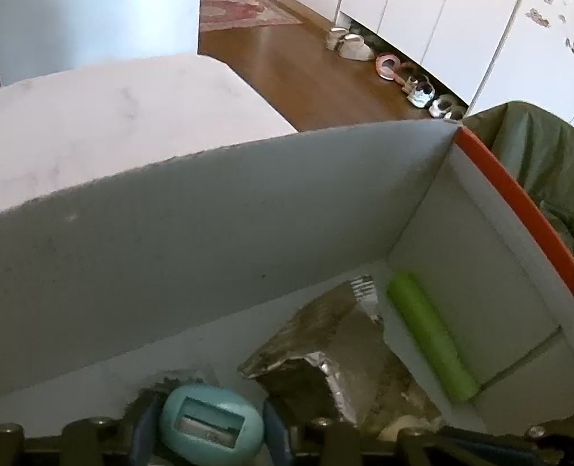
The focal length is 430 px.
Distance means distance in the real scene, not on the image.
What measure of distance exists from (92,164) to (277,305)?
0.163 meters

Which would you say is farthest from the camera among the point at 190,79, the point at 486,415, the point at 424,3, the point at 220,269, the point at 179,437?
the point at 424,3

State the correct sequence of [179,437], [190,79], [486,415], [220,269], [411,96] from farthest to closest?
[411,96] > [190,79] > [486,415] > [220,269] > [179,437]

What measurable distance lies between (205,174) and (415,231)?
0.143 meters

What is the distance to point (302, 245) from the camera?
0.204 metres

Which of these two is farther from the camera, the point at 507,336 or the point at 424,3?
the point at 424,3

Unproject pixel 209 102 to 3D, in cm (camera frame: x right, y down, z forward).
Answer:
(-6.2, -11.3, 34.5)

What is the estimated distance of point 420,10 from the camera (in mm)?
1751

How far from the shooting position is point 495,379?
202 mm

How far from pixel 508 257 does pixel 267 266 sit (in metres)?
0.118

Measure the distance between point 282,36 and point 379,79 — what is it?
594mm

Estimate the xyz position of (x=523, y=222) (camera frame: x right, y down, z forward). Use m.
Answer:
(0.107, -0.009, 0.170)

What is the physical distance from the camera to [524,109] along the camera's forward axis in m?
0.482

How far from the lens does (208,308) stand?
203 mm

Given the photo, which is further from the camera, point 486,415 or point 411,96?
point 411,96

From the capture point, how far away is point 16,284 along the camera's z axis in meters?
0.124

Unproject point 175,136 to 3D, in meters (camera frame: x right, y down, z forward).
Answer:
(-0.081, -0.074, 0.307)

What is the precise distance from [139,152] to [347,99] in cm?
175.5

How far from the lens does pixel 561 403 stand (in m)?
0.162

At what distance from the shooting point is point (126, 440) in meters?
0.095

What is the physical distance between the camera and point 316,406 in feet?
0.523

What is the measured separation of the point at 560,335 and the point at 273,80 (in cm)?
188.4

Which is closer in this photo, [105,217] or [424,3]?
[105,217]
